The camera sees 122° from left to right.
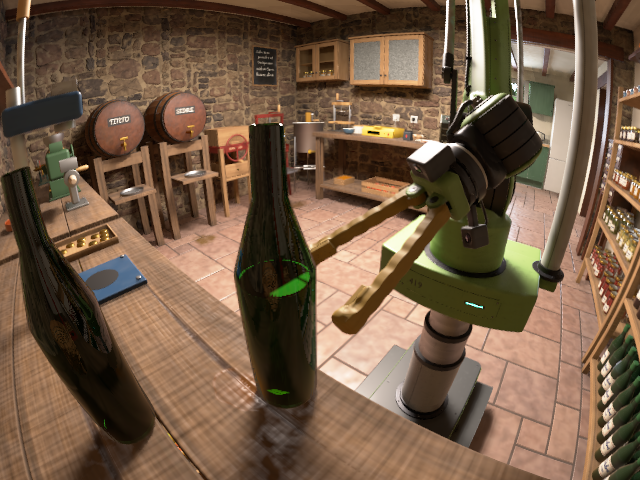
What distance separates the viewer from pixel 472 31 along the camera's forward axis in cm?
38.0

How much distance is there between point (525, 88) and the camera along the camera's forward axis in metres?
4.750

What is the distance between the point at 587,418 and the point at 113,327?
1849 mm

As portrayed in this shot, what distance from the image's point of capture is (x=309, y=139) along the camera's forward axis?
367.5 centimetres

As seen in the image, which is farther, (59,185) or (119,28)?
(119,28)

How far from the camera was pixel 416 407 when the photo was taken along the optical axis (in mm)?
853

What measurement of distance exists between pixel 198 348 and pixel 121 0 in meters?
3.094

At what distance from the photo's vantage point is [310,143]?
3.700 metres

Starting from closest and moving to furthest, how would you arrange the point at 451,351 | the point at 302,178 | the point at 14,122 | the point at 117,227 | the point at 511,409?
the point at 14,122 < the point at 451,351 < the point at 117,227 < the point at 511,409 < the point at 302,178

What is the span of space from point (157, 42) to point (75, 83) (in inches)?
116.67

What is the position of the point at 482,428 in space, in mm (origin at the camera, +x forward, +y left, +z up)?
(974, -695, -807)

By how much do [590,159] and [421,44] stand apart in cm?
338.4

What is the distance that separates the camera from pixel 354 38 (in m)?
2.856

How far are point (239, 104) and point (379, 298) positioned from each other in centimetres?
377.2

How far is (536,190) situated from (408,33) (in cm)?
413.3

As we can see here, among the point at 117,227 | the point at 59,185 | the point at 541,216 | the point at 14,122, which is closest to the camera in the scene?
the point at 14,122

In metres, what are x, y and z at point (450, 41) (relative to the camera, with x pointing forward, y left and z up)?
(0.353, -0.197, 0.299)

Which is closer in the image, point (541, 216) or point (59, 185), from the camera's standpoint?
point (59, 185)

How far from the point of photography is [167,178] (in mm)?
2413

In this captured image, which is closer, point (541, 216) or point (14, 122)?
point (14, 122)

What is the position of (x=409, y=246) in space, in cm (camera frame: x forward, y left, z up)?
(24.5, -7.5, -0.5)

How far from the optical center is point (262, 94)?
3.606 m

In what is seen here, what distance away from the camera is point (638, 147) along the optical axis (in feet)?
3.077
